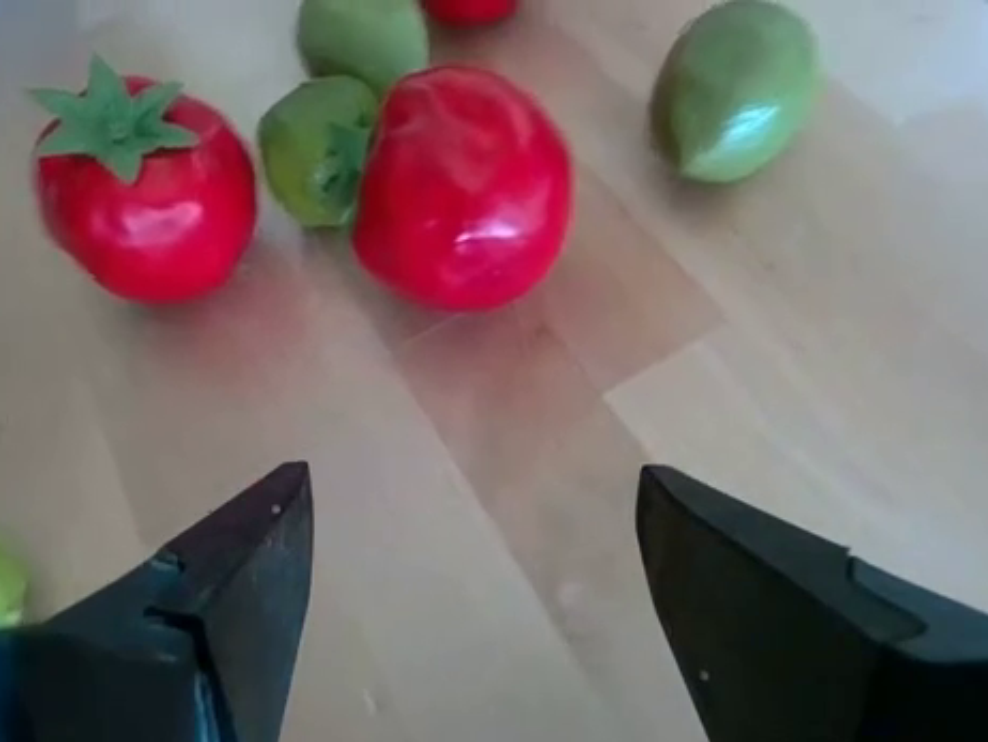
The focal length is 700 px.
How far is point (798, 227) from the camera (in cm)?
22.3
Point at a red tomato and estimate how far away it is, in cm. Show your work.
Position in the image: (467, 184)
Opposite edges: (437, 307), (499, 76)
Size in pixels = sqrt((499 - 437)^2 + (307 - 76)^2) = 239 px
Real size ≈ 6.5 cm
Distance = focal length * real size / size in pixels = 700 * 6.5 / 239 = 19.0 cm
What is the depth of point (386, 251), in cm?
19.3
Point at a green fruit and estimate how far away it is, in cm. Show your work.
Position in the image: (738, 82)
Opposite edges: (667, 58), (801, 125)
Size in pixels = sqrt((801 - 667)^2 + (125 - 58)^2) = 150 px
Real size ≈ 4.6 cm
Distance = focal length * real size / size in pixels = 700 * 4.6 / 150 = 21.5 cm
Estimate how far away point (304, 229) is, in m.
0.252
